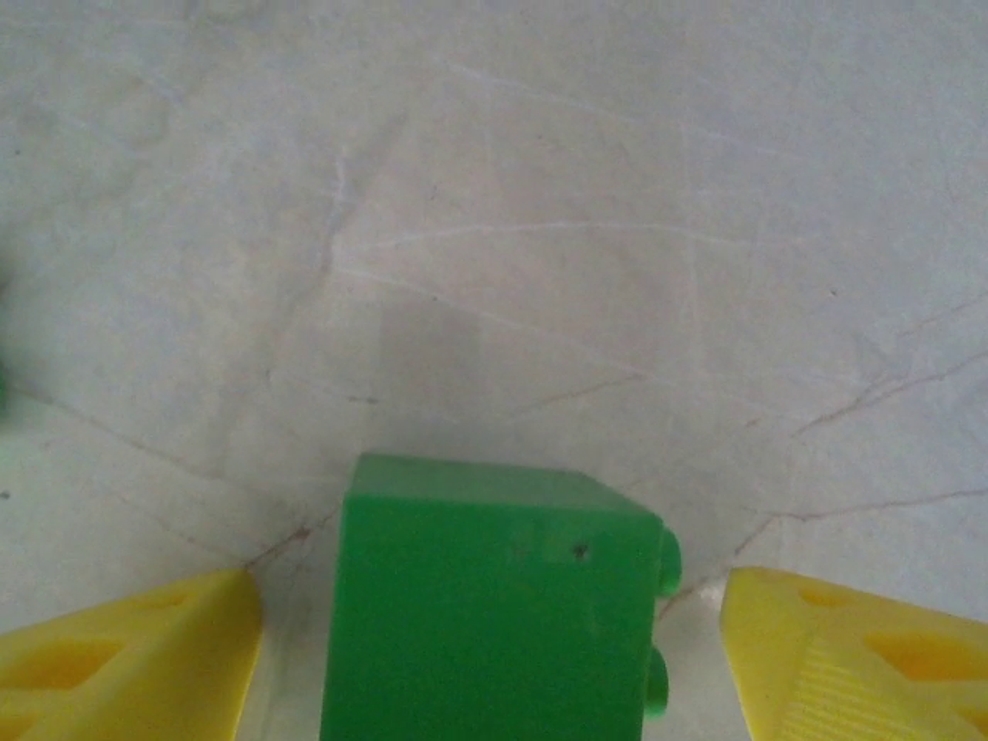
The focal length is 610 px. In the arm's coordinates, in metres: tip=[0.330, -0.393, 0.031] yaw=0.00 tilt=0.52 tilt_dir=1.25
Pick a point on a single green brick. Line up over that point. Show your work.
Single green brick: at (494, 602)
Going straight down, the gripper lands at: (490, 601)
Error right in the image ~ -0.004 m
Error up in the image ~ 0.008 m
Image right, in the arm's axes = (cos(yaw), sin(yaw)) = (cos(0.00), sin(0.00)) = (1.000, 0.000)
Image up, in the arm's axes = (-sin(yaw), cos(yaw)) = (0.000, 1.000)
Move = error right * image right + error up * image up = -0.004 * (1.000, 0.000) + 0.008 * (0.000, 1.000) = (-0.004, 0.008) m
Target = tip + move = (0.330, -0.393) + (-0.004, 0.008) = (0.326, -0.385) m
Length of the move = sqrt((-0.004)**2 + 0.008**2) = 0.009 m
Already lined up (within 0.02 m)? 0.009 < 0.02, so yes
